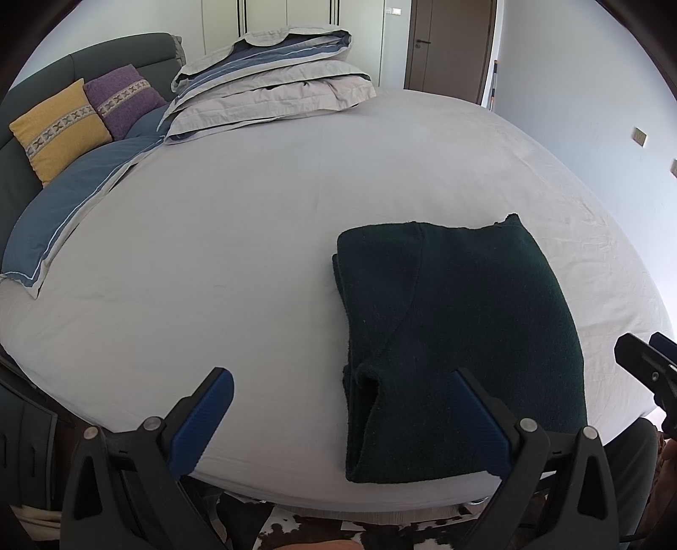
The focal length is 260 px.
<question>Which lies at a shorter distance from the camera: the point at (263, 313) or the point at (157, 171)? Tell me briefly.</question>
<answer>The point at (263, 313), by the look of it.</answer>
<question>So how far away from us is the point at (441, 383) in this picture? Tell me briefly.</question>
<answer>Somewhere near 16.0 cm.</answer>
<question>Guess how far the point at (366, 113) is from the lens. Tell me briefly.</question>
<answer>Approximately 67.6 cm.</answer>
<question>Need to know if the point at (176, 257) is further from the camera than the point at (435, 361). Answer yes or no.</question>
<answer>Yes</answer>
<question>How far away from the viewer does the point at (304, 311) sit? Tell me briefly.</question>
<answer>I'd say 24.2 cm.</answer>
